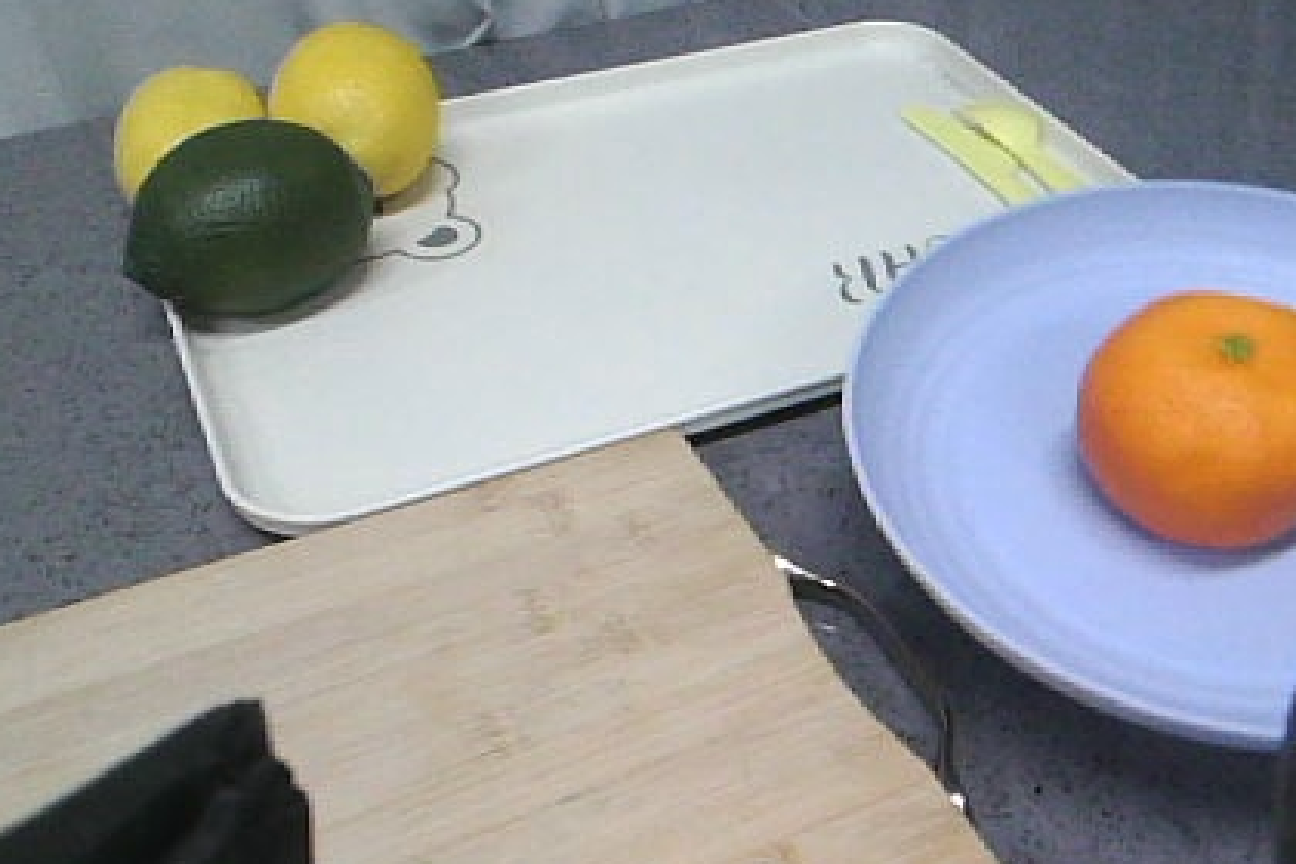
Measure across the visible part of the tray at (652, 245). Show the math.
True size ≈ 32.6 cm
Edges: (184, 365), (958, 167)
Size in the image = √((958 − 184)² + (365 − 167)²) = 799 px
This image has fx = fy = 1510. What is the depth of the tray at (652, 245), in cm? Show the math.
Distance = focal length × true size ÷ size in the image = 1510 × 32.6 ÷ 799 = 61.6 cm
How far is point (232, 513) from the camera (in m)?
0.485
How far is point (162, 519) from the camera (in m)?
0.482
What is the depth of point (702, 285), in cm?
59.0
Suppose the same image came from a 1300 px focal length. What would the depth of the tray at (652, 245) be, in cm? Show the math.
Distance = focal length × true size ÷ size in the image = 1300 × 32.6 ÷ 799 = 53.0 cm
